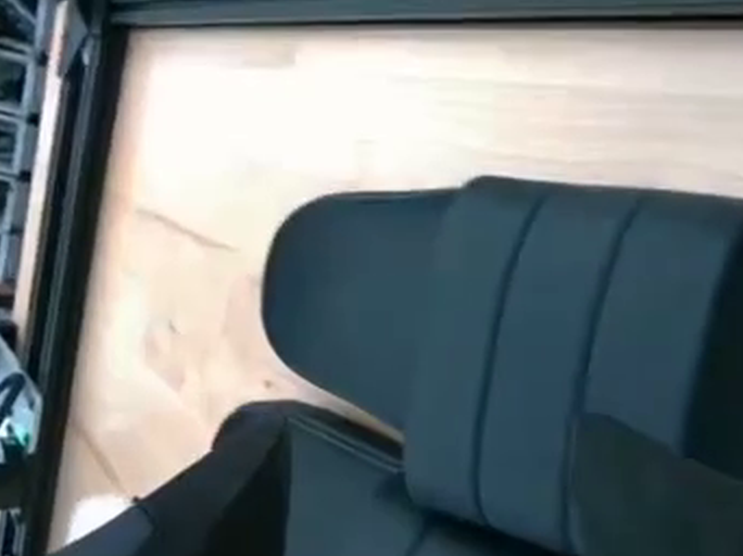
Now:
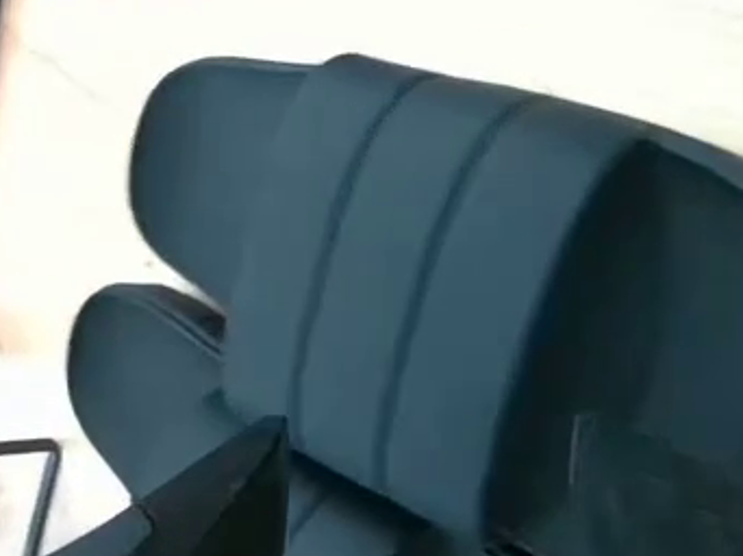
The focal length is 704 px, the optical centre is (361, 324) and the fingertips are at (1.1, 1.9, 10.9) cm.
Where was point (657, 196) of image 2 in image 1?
out of view
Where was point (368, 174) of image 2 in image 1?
[522, 274]
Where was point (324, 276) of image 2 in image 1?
[493, 368]
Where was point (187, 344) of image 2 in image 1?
[334, 448]
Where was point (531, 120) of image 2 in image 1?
[657, 211]
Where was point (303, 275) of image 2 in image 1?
[473, 369]
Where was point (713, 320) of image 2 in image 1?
out of view
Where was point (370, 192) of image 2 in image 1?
[526, 288]
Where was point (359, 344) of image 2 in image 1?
[533, 422]
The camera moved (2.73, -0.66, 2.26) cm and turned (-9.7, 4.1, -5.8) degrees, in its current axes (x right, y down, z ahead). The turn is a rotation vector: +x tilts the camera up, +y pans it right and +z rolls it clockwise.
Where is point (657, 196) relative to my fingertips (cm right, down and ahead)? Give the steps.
Same point in image 1: out of view, so can't triangulate
Estimated depth ≈ 13.0 cm
Right of the camera = (x − centre x) × depth / focal length = (657 − 361) × 13.0 / 704 = 5.5 cm
Down from the camera = (y − centre y) × depth / focal length = (196 − 324) × 13.0 / 704 = -2.4 cm
Offset = (right, down, depth) − fingertips = (5.5, -2.4, 13.0) − (1.1, 1.9, 10.9) = (4.4, -4.3, 2.1) cm
Is that point where the fingertips would close? no
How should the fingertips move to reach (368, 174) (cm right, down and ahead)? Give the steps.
Same point in image 1: (522, 274)
Lens distortion: small
With the camera's turn undone = (522, 274) rotated by (9.7, -4.1, 5.8) degrees = (483, 168)
Shift in x = 483 − 368 = 115 px
Pixels from centre = 483 − 361 = 122 px
Depth = (focal length × move right − pixels from centre × move ahead) / shift = (704 × 2.73 − 122 × 2.26) / 115 = (1921.92 − 275.72) / 115 = 1646.2 / 115 = 14.3 cm
Right of the camera = (x − centre x) × depth / focal length = (368 − 361) × 14.3 / 704 = 0.1 cm
Down from the camera = (y − centre y) × depth / focal length = (174 − 324) × 14.3 / 704 = -3.0 cm
Offset = (right, down, depth) − fingertips = (0.1, -3.0, 14.3) − (1.1, 1.9, 10.9) = (-1.0, -4.9, 3.4) cm
Is that point where the fingertips would close? no
